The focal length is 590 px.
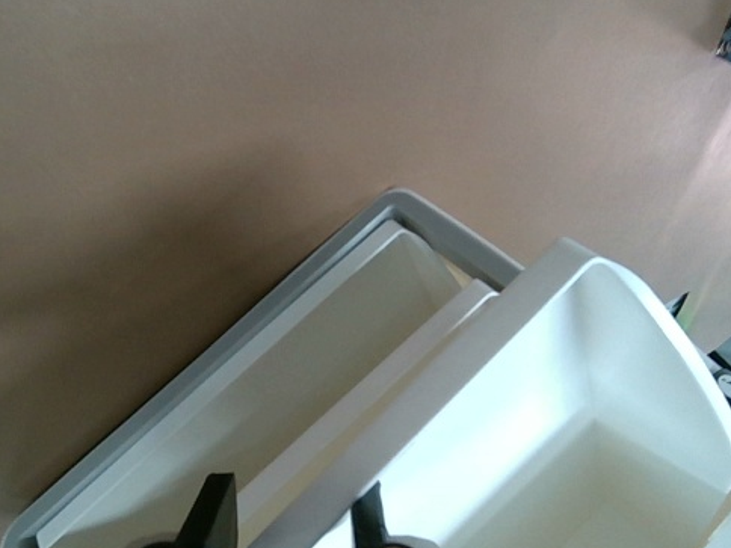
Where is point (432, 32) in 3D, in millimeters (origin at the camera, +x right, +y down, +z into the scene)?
(32, -116, 285)

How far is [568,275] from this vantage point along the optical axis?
16.3cm

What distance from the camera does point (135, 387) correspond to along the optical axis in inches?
11.79

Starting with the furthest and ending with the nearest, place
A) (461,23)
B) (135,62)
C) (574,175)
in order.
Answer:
(574,175)
(461,23)
(135,62)

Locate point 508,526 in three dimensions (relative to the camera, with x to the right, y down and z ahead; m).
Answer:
(0.058, 0.103, 0.238)

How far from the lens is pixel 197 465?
321 millimetres

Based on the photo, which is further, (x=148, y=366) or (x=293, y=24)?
(x=148, y=366)

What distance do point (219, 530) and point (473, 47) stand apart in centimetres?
26.2

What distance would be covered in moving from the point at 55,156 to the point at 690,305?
0.88 meters

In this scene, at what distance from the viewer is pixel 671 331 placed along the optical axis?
171 millimetres

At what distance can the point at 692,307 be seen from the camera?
0.87 m

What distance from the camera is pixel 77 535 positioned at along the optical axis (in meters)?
0.29

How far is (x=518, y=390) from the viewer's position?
201 mm

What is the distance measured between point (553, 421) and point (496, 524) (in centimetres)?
5.0

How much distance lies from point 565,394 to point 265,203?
0.16 metres

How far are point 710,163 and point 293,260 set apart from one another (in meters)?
0.47

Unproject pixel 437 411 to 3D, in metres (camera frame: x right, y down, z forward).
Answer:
(0.018, 0.035, 0.149)

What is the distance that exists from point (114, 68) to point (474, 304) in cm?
17.7

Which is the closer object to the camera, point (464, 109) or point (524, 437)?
point (524, 437)

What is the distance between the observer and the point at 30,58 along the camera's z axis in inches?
7.37

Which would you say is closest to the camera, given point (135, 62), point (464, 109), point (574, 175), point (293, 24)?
point (135, 62)

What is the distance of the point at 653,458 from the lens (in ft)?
0.74

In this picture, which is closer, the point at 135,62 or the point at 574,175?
the point at 135,62
